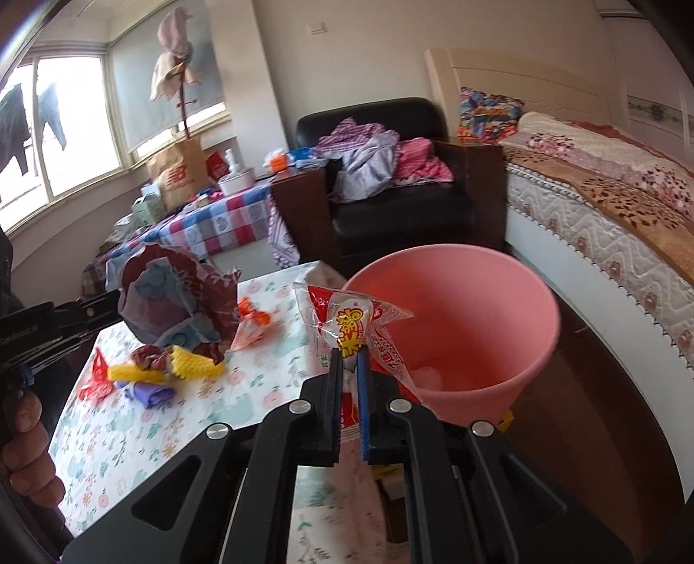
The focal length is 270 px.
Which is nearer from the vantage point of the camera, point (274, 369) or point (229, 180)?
point (274, 369)

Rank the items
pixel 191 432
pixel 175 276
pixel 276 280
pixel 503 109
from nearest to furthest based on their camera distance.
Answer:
pixel 175 276, pixel 191 432, pixel 276 280, pixel 503 109

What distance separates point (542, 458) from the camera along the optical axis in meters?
0.414

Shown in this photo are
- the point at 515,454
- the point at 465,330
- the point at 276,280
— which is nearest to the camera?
the point at 515,454

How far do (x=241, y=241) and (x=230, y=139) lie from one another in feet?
2.943

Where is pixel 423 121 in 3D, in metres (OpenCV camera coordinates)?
(0.411, -0.899, 1.219)

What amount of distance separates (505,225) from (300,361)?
1109 mm

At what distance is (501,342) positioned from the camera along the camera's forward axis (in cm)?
30.7

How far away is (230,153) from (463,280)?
1.220 m

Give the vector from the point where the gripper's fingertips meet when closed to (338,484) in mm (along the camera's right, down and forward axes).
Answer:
(-8, 105, 23)

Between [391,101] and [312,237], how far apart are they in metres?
0.968

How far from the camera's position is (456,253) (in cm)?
31.8

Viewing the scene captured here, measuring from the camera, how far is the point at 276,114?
4.095 feet

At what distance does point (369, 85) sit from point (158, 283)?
1.644 meters

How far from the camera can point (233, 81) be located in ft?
3.619

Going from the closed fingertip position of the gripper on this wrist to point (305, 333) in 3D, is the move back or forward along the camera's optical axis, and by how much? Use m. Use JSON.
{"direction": "forward", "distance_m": 0.160}

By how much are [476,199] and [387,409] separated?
107.2cm

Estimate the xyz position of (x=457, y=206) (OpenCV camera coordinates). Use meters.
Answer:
(0.427, -0.311, 0.949)

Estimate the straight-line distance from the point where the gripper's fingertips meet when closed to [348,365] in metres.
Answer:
0.012

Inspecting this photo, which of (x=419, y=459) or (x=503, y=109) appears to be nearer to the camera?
(x=419, y=459)

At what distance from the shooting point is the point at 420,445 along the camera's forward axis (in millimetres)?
61

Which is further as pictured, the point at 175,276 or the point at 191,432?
the point at 191,432

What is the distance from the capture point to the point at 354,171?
100.2 cm

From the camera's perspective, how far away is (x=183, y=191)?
117.8 centimetres

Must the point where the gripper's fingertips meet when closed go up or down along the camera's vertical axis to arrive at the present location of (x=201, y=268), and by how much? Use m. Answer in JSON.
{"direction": "up", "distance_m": 0.047}

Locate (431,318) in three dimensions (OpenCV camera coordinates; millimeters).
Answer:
(121, 47, 377)

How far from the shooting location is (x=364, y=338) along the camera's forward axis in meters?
0.122
